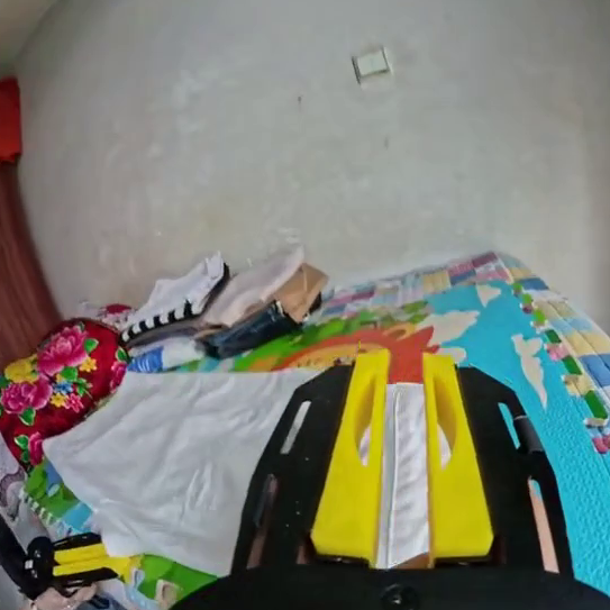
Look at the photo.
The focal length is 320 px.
From the camera, how far is the point at (425, 97) (meters)?
Answer: 1.168
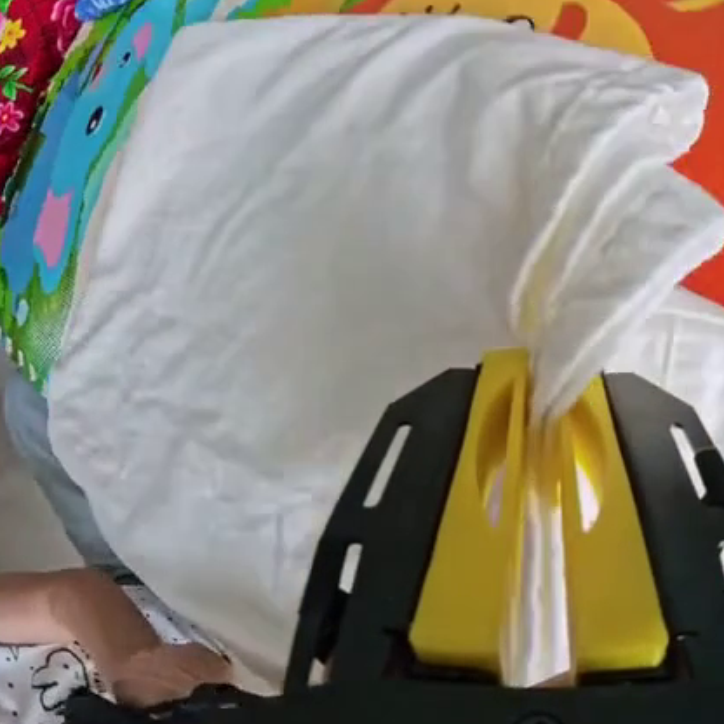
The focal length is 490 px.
From the camera, how far is the point at (644, 644) (meters)?
Answer: 0.051
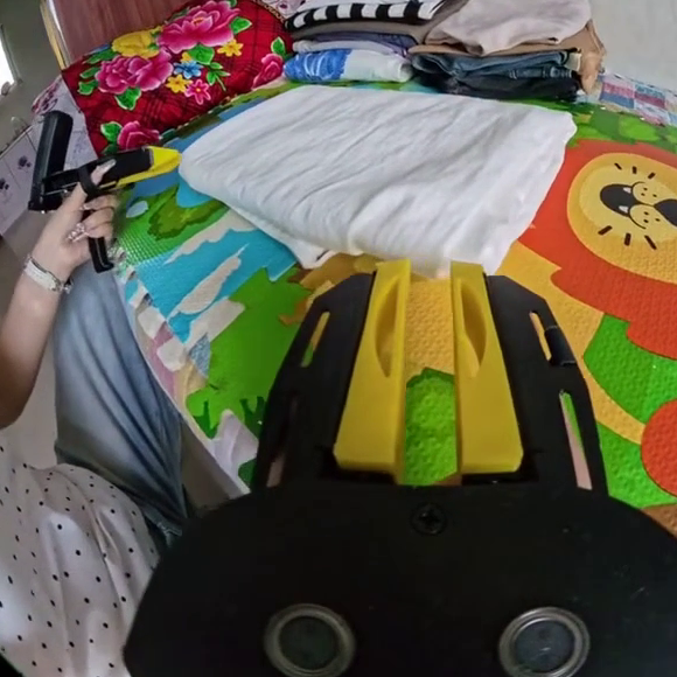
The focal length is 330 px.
From the camera, how far is the point at (654, 438) (meters)?
Answer: 0.171
